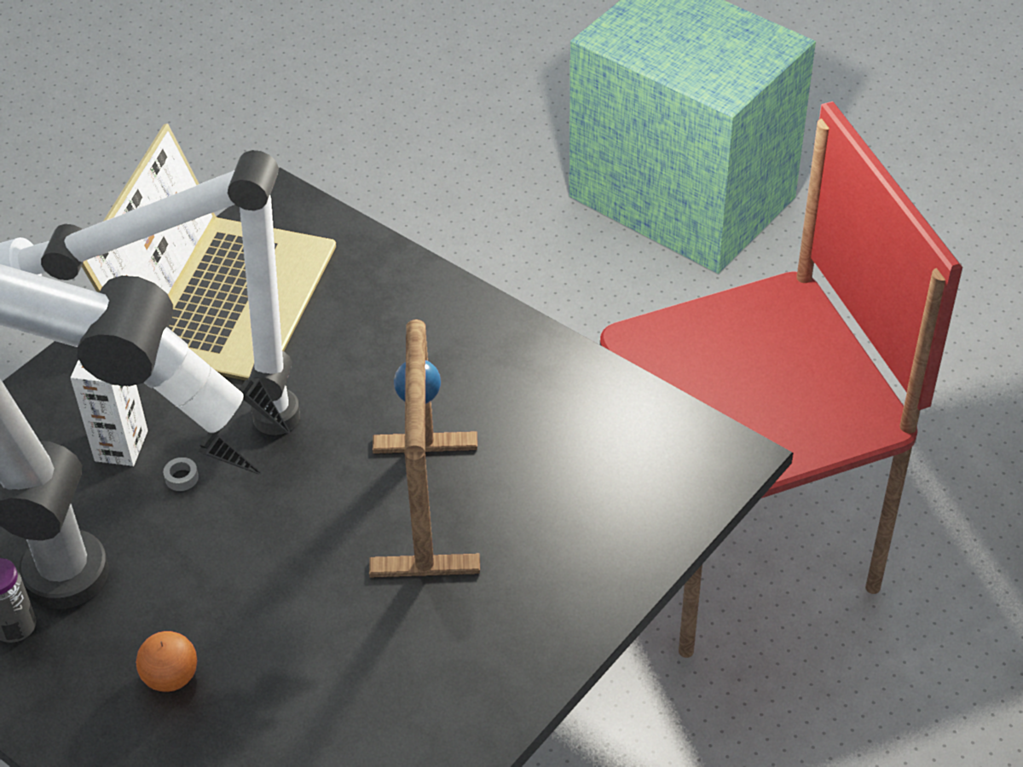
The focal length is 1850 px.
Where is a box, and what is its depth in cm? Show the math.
Pixel: (110, 418)
Opposite edges: (82, 420), (140, 403)
Size in pixels = sqrt((140 - 82)^2 + (420 - 403)^2) = 60 px
Physical size: about 9.0 cm
Depth = focal length * physical size / size in pixels = 1850 * 9.0 / 60 = 277.5 cm
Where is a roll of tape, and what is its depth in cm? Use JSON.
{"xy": [181, 481], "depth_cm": 278.8}
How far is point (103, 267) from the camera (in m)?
2.890
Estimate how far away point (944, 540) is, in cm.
350.9
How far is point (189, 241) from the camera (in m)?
3.112
